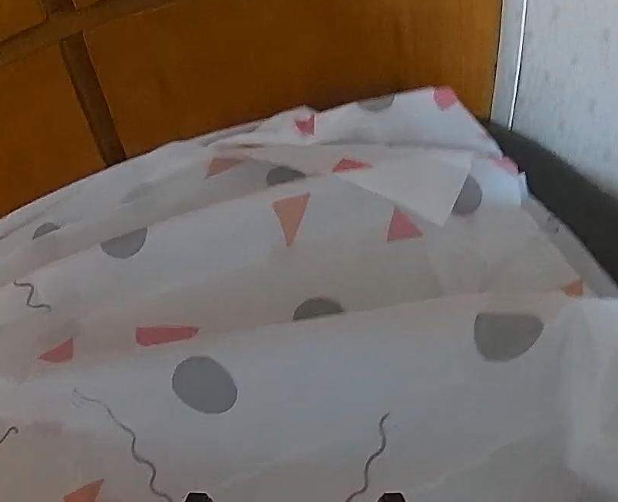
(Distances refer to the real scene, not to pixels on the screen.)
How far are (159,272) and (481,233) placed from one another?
213mm

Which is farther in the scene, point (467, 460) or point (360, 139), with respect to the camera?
point (360, 139)

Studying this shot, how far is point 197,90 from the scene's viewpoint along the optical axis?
1.238ft

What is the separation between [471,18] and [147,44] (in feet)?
0.996

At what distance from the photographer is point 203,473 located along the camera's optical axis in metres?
0.203

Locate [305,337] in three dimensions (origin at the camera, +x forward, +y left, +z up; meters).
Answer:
(0.204, 0.001, -0.038)

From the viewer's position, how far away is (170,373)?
21.0cm

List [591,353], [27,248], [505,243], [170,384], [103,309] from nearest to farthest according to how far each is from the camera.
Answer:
1. [591,353]
2. [170,384]
3. [103,309]
4. [505,243]
5. [27,248]

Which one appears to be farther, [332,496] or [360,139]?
[360,139]

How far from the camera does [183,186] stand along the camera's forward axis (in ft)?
1.210

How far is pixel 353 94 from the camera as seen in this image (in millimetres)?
433

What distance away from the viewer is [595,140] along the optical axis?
1.257 ft

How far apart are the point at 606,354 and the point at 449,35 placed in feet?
1.186

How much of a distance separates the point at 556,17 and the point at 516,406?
383 millimetres

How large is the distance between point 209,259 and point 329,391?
0.128 metres

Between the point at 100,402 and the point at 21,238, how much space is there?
203 millimetres

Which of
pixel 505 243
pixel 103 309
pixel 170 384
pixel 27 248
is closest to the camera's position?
pixel 170 384

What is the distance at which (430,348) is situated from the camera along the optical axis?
0.193 m

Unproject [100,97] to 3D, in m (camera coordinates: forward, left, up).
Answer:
(0.346, 0.163, 0.134)

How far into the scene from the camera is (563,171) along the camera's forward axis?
38.5 centimetres

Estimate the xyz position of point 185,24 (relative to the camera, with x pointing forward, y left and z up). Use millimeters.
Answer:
(339, 93, 186)

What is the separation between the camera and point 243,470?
202mm

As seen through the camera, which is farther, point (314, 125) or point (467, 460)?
point (314, 125)
